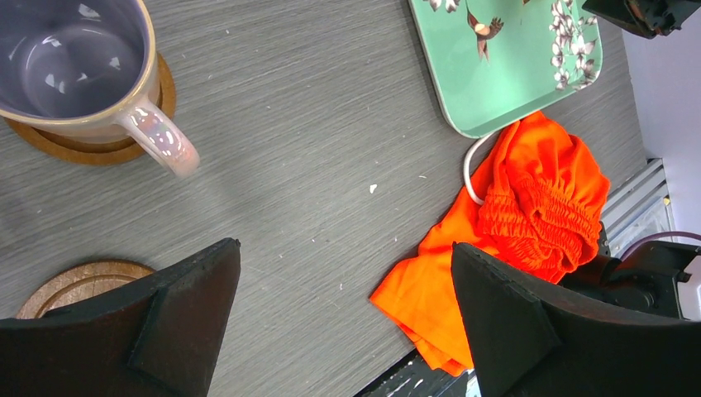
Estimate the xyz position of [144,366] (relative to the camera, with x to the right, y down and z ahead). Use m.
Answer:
(-0.046, 0.037, 0.079)

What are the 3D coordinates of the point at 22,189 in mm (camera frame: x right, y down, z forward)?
(-231, -8, 250)

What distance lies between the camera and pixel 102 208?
0.889 ft

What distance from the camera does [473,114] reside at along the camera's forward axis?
1.397 ft

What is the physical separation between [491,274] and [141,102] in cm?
18.4

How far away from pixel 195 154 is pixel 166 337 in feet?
0.483

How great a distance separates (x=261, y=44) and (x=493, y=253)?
0.343 meters

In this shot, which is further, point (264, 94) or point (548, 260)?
point (548, 260)

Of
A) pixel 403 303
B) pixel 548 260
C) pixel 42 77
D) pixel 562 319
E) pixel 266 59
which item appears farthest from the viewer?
pixel 548 260

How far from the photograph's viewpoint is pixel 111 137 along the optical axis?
233 millimetres

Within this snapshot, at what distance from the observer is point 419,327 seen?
385 mm

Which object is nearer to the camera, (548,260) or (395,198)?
(395,198)

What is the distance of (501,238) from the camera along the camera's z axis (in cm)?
41.6

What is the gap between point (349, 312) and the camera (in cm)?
37.0

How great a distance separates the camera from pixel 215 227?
1.011 feet

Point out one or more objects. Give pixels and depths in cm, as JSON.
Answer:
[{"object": "brown coaster", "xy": [83, 149], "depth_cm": 25.6}, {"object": "lilac cup", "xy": [66, 67], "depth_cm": 25.5}]

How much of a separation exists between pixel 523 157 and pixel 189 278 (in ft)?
1.396

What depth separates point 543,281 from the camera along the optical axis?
3.74 inches
